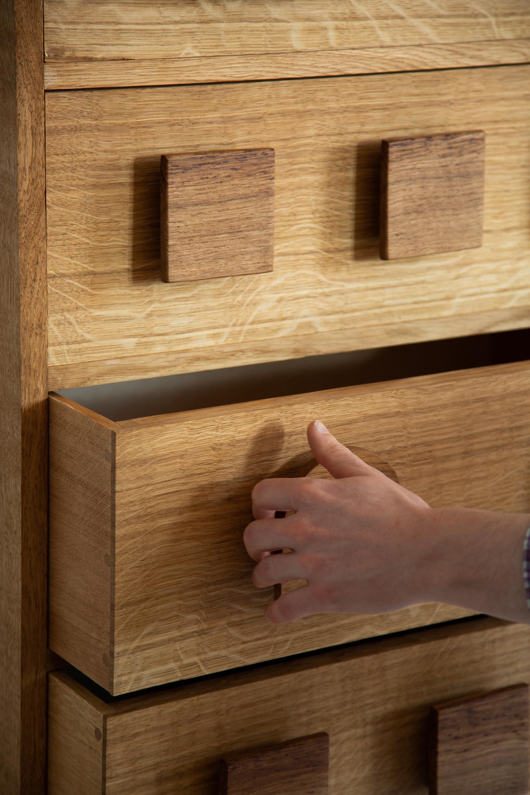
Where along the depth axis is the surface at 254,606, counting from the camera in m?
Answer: Its depth is about 1.08 m.
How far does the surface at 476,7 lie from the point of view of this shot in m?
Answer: I'd say 1.15 m.
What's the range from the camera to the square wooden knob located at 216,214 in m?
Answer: About 1.05 m from the camera.
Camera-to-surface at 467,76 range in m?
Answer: About 1.16 m.
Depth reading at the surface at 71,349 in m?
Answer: Its depth is about 1.06 m.
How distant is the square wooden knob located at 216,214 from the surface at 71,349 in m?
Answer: I get 0.14 m.
